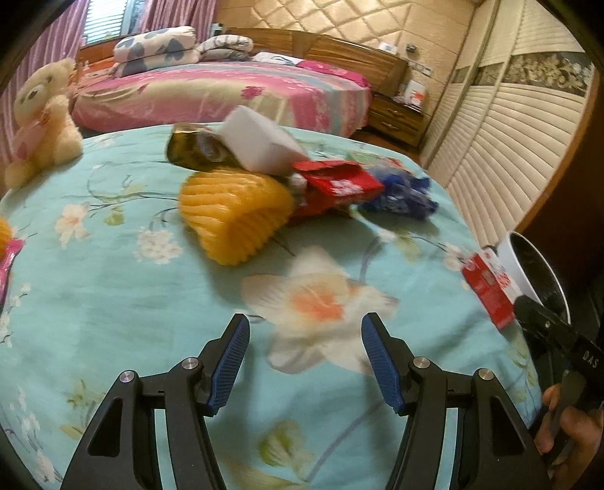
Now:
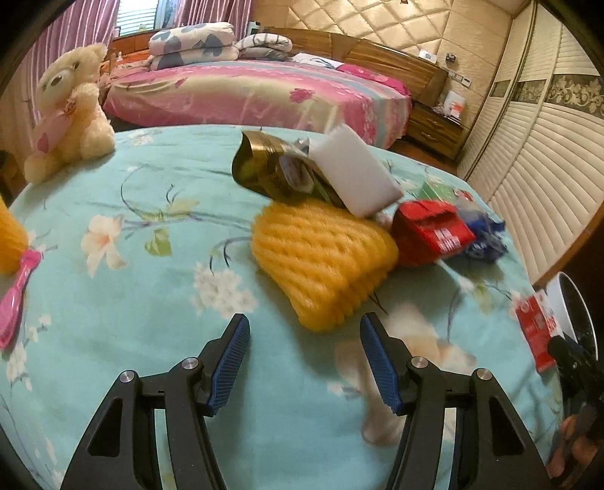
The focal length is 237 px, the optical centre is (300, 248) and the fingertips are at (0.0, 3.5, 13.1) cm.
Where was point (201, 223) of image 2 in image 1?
[147, 199]
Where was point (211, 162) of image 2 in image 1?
[161, 154]
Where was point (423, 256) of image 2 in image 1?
[324, 204]
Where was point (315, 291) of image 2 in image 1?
[214, 225]
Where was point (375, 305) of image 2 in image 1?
[283, 248]
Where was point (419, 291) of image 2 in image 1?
[330, 238]
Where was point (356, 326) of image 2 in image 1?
[260, 264]
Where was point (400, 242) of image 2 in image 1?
[308, 196]
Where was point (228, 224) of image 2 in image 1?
[168, 198]
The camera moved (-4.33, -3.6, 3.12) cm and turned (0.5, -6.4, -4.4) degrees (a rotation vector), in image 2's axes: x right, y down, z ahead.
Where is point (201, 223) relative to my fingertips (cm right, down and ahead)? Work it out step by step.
In image 1: (147, 199)
Lens distortion: too large to triangulate
Depth by eye ≈ 17.3 cm
Right of the camera ≈ -7.8 cm
Down from the camera ≈ -2.0 cm
From the fingertips = (right, down, depth) - fingertips = (-7.8, -2.0, 17.3) - (0.0, 3.5, 13.1) = (-7.8, -5.5, 4.2) cm
Would the fingertips close on that exact spot? no
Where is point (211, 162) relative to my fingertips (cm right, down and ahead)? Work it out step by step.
In image 1: (161, 154)
Lens distortion: too large to triangulate
Depth by eye ≈ 23.9 cm
Right of the camera ≈ -10.0 cm
Down from the camera ≈ -9.7 cm
From the fingertips = (right, down, depth) - fingertips = (-10.0, -9.7, 23.9) - (0.0, 3.5, 13.1) = (-10.0, -13.2, 10.8) cm
Would the fingertips close on that exact spot? no
